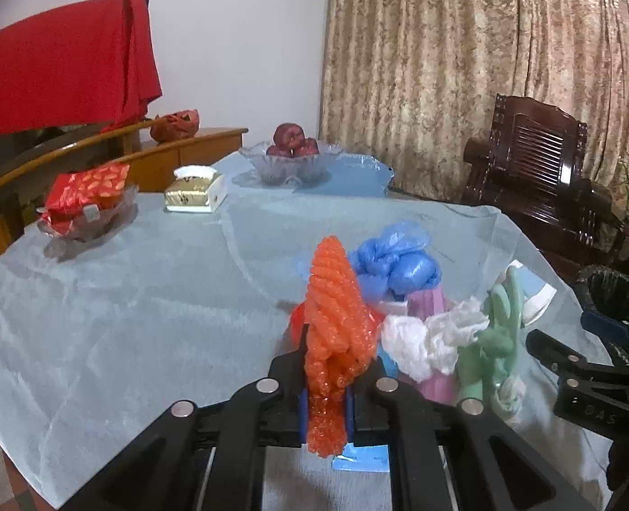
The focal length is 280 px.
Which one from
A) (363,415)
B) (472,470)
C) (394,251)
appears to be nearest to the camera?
(472,470)

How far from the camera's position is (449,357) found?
0.178 metres

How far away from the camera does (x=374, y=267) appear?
0.822 feet

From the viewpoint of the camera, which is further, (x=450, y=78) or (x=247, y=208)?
(x=450, y=78)

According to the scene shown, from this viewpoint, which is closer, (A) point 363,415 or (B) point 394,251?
(A) point 363,415

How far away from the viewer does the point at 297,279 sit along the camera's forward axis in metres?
0.342

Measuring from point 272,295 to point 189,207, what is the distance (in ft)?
1.058

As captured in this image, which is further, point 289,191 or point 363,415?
point 289,191

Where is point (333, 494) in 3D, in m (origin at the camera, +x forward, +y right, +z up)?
(0.133, 0.011, -0.157)

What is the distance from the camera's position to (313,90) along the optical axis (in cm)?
219.8

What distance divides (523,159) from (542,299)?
165.2 cm

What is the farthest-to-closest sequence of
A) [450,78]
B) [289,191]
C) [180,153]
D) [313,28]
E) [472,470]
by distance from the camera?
[313,28] → [450,78] → [180,153] → [289,191] → [472,470]

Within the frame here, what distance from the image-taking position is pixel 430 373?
0.602 ft

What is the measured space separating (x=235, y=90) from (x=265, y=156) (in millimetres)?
1406

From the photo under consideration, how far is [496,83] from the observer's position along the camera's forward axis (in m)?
1.350

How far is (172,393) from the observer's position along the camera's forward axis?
7.67 inches

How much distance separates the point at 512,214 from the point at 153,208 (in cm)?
141.3

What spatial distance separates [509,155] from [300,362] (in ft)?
6.331

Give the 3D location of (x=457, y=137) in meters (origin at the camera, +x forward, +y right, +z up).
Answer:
(1.774, 1.078, 0.902)

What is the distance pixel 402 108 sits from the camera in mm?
1927

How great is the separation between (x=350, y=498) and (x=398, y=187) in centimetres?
234.0

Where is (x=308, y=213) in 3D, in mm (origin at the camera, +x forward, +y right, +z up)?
(505, -12, 77)

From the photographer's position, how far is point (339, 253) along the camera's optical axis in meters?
0.150
